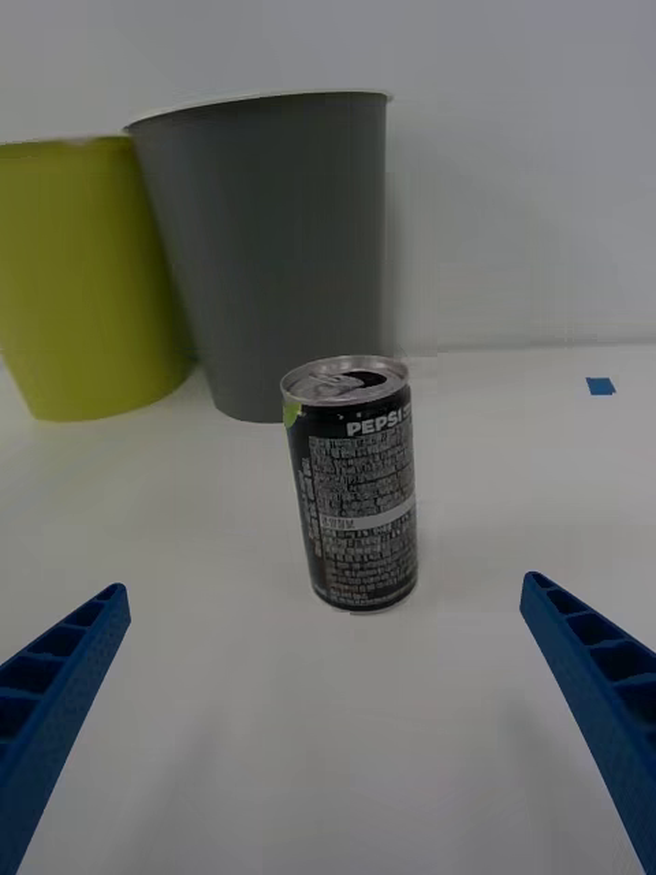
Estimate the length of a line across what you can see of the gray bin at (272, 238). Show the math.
Actual span: about 16.6 cm
Opposite edges: (174, 272), (382, 242)
Apparent span = sqrt((382 - 174)^2 + (272 - 242)^2) = 210 px
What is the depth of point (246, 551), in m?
0.291
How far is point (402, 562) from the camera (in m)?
0.233
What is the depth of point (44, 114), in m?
0.543
